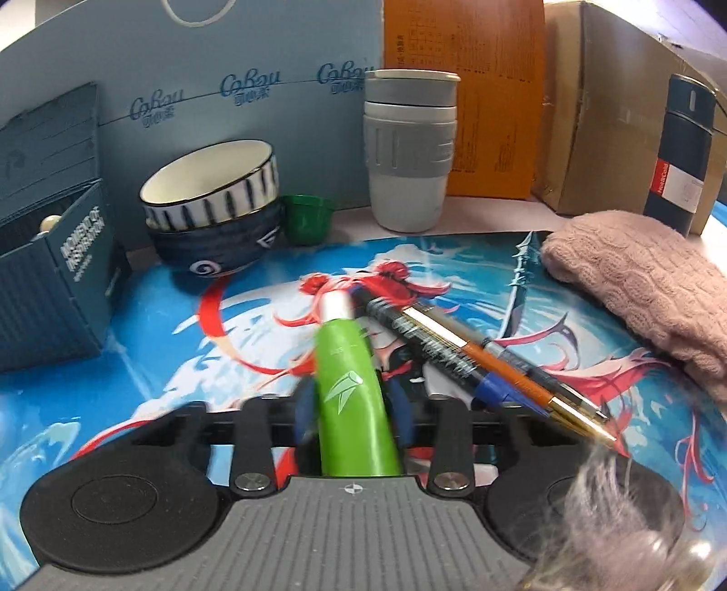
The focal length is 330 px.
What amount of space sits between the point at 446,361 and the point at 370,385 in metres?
0.064

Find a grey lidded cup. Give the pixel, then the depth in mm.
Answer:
[409, 150], 249 mm

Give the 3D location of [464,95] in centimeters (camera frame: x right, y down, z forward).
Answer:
(12.5, -22.9, 31.0)

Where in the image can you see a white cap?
(337,306)

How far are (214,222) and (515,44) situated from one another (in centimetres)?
37.1

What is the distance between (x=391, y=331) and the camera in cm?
19.6

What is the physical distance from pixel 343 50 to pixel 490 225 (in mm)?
222

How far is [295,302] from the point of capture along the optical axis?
22.6cm

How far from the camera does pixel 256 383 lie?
0.174 m

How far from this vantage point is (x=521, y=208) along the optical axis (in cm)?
35.9

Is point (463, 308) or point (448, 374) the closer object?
point (448, 374)

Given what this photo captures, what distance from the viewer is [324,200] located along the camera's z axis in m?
0.265

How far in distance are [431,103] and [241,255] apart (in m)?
0.185

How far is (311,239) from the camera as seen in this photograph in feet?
0.915

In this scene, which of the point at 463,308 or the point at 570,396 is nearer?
the point at 570,396

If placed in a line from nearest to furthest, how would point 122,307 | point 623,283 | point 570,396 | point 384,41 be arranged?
point 570,396, point 623,283, point 122,307, point 384,41

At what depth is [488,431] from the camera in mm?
85

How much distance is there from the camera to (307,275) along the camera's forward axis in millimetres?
251

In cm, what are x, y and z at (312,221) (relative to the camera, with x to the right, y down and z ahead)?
(-3.0, -6.6, 26.9)

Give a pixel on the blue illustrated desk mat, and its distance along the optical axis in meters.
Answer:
(182, 364), 0.183 meters
